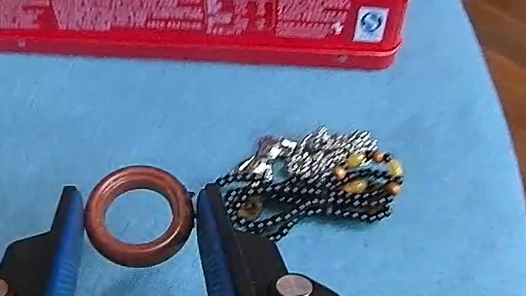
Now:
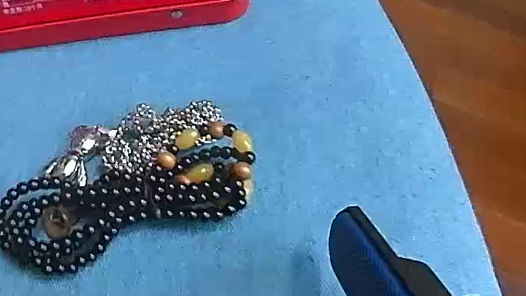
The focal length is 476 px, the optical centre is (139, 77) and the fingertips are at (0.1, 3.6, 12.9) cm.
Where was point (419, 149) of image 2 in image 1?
[506, 198]
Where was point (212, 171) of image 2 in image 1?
[367, 185]
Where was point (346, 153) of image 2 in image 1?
[458, 187]
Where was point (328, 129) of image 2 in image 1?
[447, 167]
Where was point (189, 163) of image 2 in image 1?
[353, 177]
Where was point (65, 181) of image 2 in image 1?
[264, 178]
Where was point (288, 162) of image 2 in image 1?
[418, 187]
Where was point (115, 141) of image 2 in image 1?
[298, 153]
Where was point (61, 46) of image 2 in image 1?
[246, 66]
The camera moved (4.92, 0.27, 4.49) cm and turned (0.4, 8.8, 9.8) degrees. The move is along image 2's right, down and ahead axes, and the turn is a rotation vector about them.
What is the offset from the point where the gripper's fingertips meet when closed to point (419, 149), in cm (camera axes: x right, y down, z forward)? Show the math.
Same point in image 1: (506, 198)
Lens distortion: too large to triangulate
Depth by eye ≈ 13.9 cm
Right of the camera ≈ 9.4 cm
Down from the camera ≈ 2.4 cm
Offset = (right, down, depth) − fingertips = (9.4, 2.4, 13.9) − (0.1, 3.6, 12.9) = (9.3, -1.2, 1.0) cm
Would closing now pinch that exact spot? no
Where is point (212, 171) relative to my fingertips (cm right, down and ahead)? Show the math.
Same point in image 1: (367, 185)
Lens distortion: too large to triangulate
Depth by eye ≈ 13.8 cm
Right of the camera = (x − centre x) × depth ÷ focal length = (212 − 139) × 13.8 ÷ 476 = 2.1 cm
Down from the camera = (y − centre y) × depth ÷ focal length = (171 − 77) × 13.8 ÷ 476 = 2.7 cm
Offset = (right, down, depth) − fingertips = (2.1, 2.7, 13.8) − (0.1, 3.6, 12.9) = (2.0, -0.9, 0.9) cm
Would closing now pinch that exact spot? maybe
